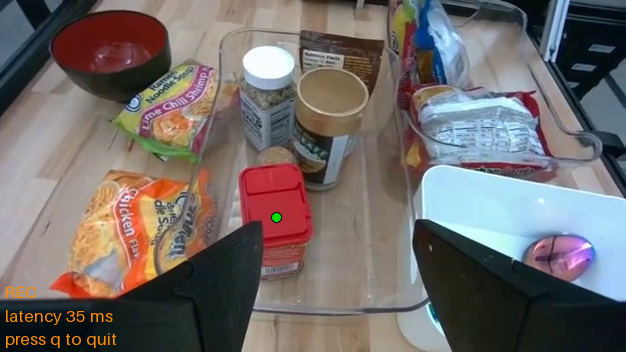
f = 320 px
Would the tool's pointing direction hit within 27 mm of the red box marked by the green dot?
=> no
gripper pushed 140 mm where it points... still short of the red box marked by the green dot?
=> no
